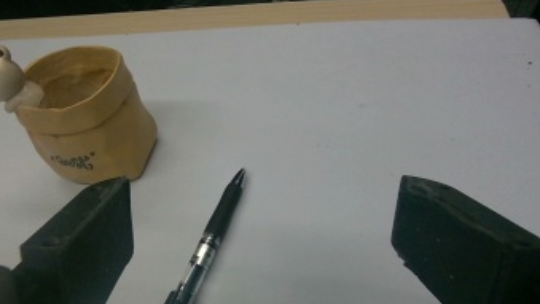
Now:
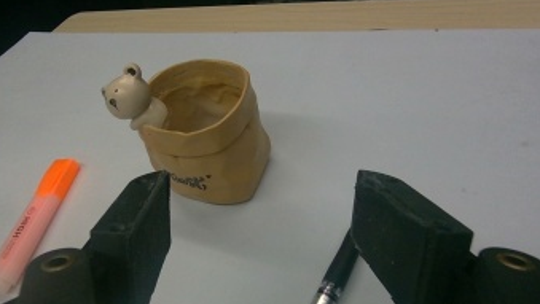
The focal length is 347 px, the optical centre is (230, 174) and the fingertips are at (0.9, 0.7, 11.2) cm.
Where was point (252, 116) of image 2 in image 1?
[129, 94]
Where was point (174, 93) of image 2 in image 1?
[56, 81]
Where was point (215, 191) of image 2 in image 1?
[103, 170]
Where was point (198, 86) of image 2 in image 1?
[79, 74]
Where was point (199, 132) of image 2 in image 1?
[73, 107]
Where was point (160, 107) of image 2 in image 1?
[35, 89]
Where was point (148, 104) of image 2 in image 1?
[22, 86]
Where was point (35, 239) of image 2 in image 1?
out of view
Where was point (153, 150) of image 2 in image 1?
[34, 134]
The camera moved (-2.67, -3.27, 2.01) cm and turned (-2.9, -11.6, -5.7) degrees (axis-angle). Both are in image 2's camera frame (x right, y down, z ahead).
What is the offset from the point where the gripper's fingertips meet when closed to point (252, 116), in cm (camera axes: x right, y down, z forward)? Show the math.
Match in image 1: (129, 94)
Lens distortion: small
Corrected for the turn = (129, 94) rotated by (2.9, 11.6, 5.7) degrees = (210, 72)
Parallax in y = 72 - 116 = -44 px
Pixels from centre = 72 - 174 = -102 px
Depth = (focal length * move down - pixels from centre * move ahead) / parallax = (347 * (-3.27) - (-102) * 2.01) / (-44) = (-1134.69 - (-205.02)) / (-44) = -929.67 / (-44) = 21.1 cm
Right of the camera = (x - centre x) * depth / focal length = (252 - 230) * 21.1 / 347 = 1.3 cm
Down from the camera = (y - centre y) * depth / focal length = (116 - 174) * 21.1 / 347 = -3.5 cm
Offset = (right, down, depth) - fingertips = (1.3, -3.5, 21.1) - (0.9, 0.7, 11.2) = (0.4, -4.2, 9.9) cm
Between the fingers? no
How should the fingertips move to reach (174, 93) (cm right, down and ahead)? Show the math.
Match in image 1: (56, 81)
Lens distortion: small
Corrected for the turn = (56, 81) rotated by (2.9, 11.6, 5.7) degrees = (145, 57)
Parallax in y = 57 - 93 = -36 px
Pixels from centre = 57 - 174 = -117 px
Depth = (focal length * move down - pixels from centre * move ahead) / parallax = (347 * (-3.27) - (-117) * 2.01) / (-36) = (-1134.69 - (-235.17)) / (-36) = -899.52 / (-36) = 25.0 cm
Right of the camera = (x - centre x) * depth / focal length = (174 - 230) * 25.0 / 347 = -4.0 cm
Down from the camera = (y - centre y) * depth / focal length = (93 - 174) * 25.0 / 347 = -5.8 cm
Offset = (right, down, depth) - fingertips = (-4.0, -5.8, 25.0) - (0.9, 0.7, 11.2) = (-4.9, -6.5, 13.8) cm
Between the fingers? no
